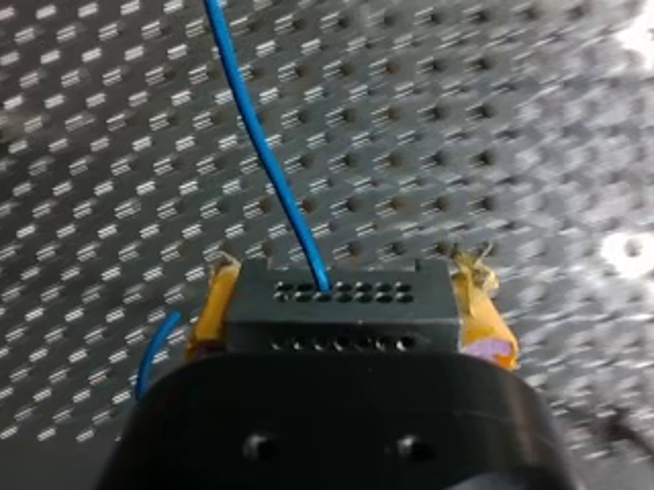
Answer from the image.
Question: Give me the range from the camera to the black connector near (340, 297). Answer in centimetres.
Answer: About 11.3 centimetres from the camera.

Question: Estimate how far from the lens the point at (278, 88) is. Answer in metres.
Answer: It's about 0.292 metres away.

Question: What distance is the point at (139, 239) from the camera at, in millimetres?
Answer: The point at (139, 239) sits about 308 millimetres away.

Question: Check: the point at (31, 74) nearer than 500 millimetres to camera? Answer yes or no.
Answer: Yes.

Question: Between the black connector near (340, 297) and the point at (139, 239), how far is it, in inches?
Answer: 8.6 inches

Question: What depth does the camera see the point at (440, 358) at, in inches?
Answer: About 3.4 inches.

